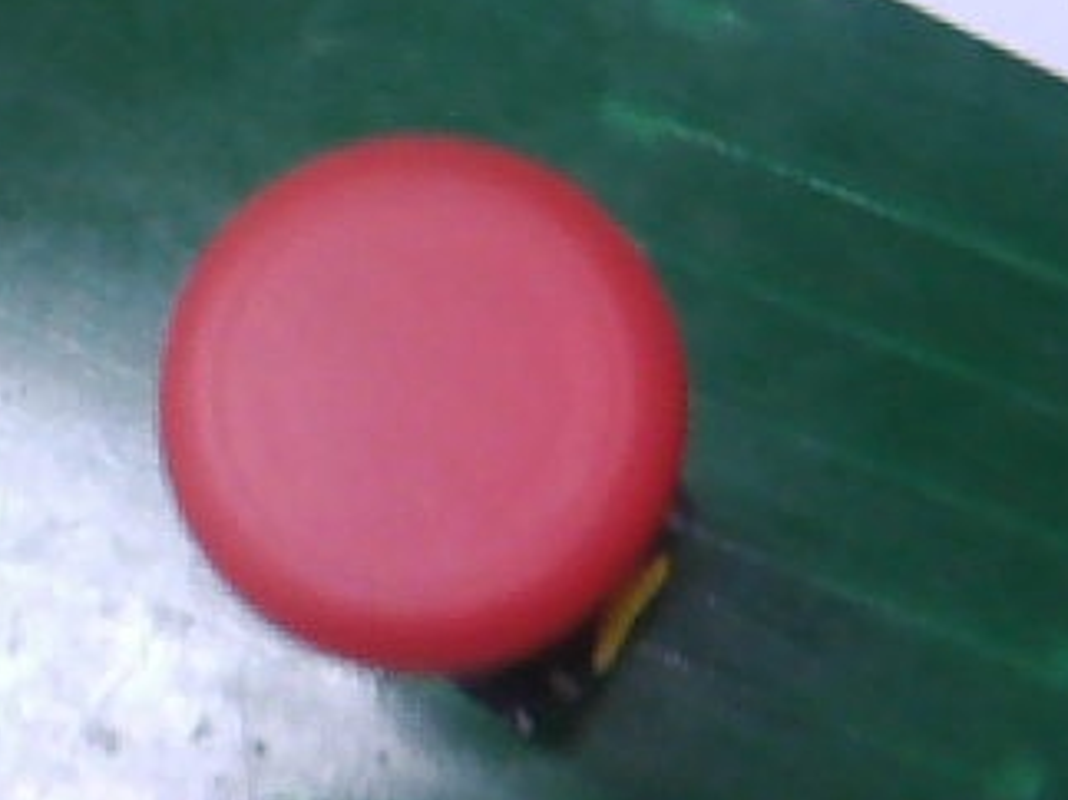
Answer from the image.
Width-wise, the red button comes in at 36mm.
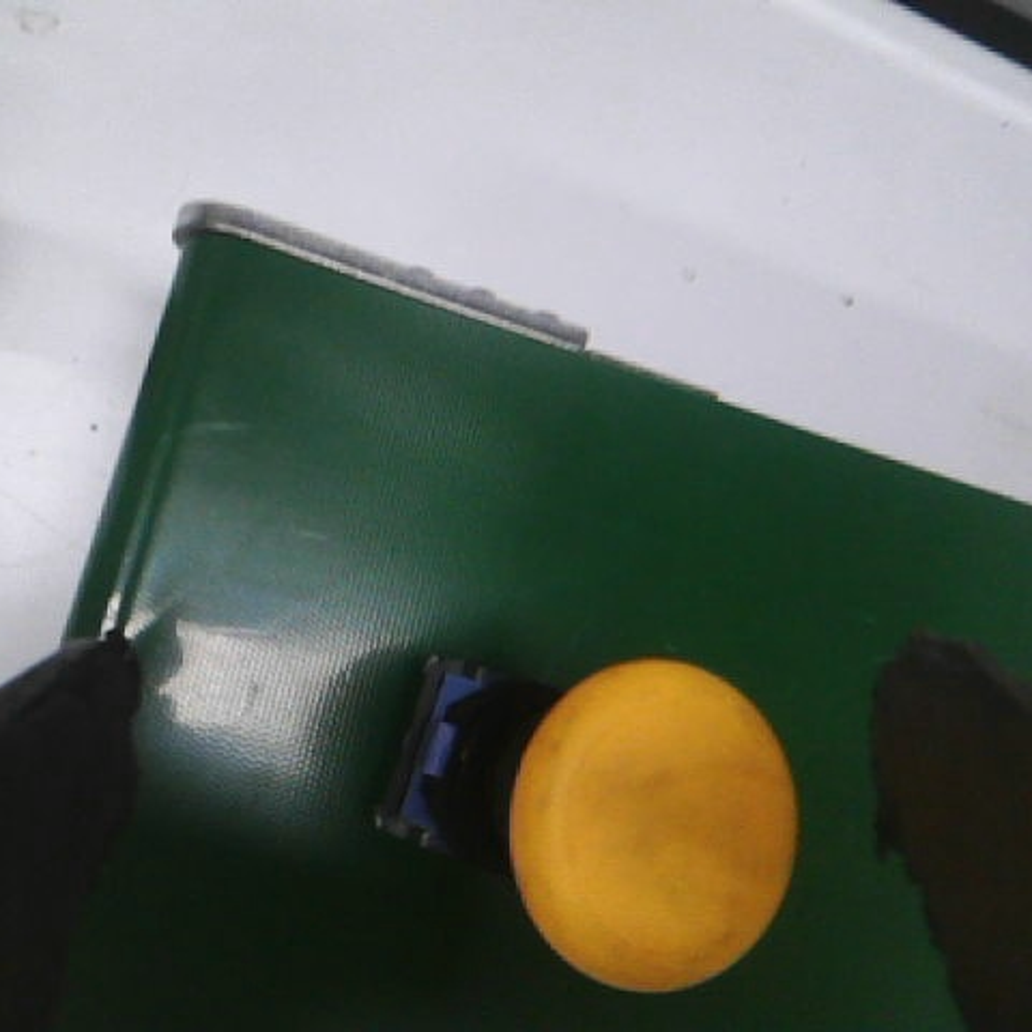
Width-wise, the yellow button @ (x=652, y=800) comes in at 37mm.
